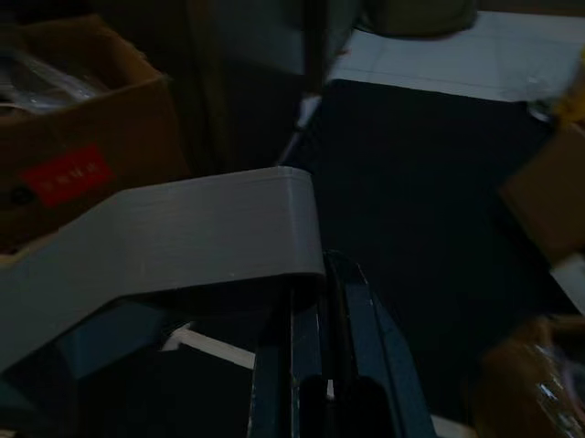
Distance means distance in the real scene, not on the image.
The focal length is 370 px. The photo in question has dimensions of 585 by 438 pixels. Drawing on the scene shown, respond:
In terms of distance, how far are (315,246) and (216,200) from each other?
0.082 feet

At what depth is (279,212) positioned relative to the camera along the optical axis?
82 millimetres

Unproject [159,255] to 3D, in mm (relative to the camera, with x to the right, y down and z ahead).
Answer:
(-29, 9, 80)

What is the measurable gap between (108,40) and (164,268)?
0.716 meters

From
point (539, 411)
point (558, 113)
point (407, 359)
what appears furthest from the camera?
point (558, 113)

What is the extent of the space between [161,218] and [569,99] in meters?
1.418

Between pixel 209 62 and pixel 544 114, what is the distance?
1127mm

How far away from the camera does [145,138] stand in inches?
20.83

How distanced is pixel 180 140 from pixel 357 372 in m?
0.558

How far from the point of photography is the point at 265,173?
0.299 feet

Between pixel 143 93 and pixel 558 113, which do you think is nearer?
pixel 143 93

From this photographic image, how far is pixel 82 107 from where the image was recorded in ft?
1.484

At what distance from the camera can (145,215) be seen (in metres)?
0.086

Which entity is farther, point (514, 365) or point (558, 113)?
point (558, 113)

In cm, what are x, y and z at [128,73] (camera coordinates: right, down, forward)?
(-27.6, -23.5, 61.8)

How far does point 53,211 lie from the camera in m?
0.514

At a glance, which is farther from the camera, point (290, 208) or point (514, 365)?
point (514, 365)

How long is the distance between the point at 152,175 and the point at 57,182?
128 mm

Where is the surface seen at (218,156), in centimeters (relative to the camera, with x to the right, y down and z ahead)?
(-18.6, -14.1, 91.7)

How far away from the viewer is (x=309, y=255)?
3.09 inches

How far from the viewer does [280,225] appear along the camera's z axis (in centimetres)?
8.0

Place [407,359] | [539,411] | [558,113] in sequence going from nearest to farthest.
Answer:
[407,359] < [539,411] < [558,113]

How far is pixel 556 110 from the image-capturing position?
121.2 centimetres
